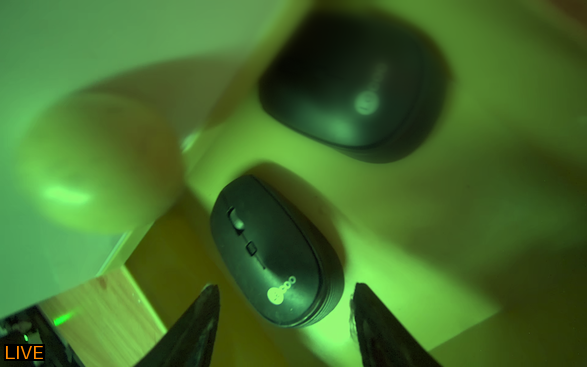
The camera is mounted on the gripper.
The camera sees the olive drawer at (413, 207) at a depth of 117 millimetres.
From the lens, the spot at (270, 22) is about 63 millimetres away.
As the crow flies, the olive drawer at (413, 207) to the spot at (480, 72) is 71 millimetres.
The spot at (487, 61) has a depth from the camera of 102 millimetres.
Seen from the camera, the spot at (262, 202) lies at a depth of 129 millimetres.
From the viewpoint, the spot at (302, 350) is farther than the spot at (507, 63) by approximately 50 millimetres.
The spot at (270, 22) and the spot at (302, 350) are 183 millimetres apart.
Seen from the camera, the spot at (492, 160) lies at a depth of 103 millimetres.
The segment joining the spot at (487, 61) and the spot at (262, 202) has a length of 136 millimetres.
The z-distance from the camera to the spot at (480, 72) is 103 millimetres.
